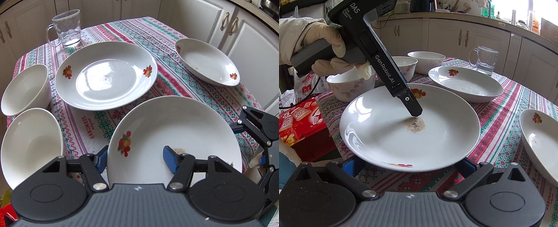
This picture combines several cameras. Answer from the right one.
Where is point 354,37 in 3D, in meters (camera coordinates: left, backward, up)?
(0.066, -0.121, 0.083)

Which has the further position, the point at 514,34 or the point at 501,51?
the point at 501,51

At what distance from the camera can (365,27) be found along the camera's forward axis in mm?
119

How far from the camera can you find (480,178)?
69mm

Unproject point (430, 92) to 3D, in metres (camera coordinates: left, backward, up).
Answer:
(-0.020, -0.227, 0.035)

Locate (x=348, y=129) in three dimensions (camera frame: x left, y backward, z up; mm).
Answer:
(74, -132, -17)

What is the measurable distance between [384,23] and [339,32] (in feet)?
5.748

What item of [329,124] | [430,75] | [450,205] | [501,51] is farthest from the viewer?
[501,51]

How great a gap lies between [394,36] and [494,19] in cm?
118.8

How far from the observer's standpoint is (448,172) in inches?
5.48

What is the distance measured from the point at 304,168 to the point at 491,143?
8.46 inches

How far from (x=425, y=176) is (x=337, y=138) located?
0.136 m

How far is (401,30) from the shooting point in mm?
1372

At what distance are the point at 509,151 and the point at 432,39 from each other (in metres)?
1.252

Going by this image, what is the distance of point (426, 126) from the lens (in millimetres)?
178

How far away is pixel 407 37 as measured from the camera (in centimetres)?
136.5

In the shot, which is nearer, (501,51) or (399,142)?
(399,142)

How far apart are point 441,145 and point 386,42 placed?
184.0 cm

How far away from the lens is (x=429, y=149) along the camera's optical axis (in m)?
0.148

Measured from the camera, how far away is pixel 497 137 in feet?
0.626

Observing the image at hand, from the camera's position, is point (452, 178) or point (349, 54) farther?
point (349, 54)

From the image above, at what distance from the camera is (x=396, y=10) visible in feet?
4.487

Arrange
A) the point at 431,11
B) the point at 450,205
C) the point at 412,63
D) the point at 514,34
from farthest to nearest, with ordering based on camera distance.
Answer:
the point at 431,11, the point at 514,34, the point at 412,63, the point at 450,205
